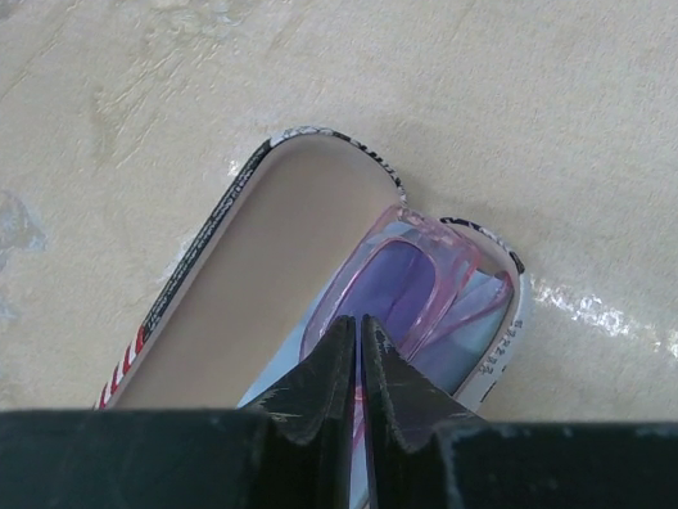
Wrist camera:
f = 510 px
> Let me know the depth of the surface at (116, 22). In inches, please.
8.9in
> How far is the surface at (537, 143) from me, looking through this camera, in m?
0.178m
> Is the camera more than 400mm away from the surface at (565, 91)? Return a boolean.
false
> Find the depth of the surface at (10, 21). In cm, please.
23.9cm
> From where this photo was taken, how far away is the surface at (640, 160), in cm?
16.9cm
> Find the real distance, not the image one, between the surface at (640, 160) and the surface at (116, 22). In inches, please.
8.6in
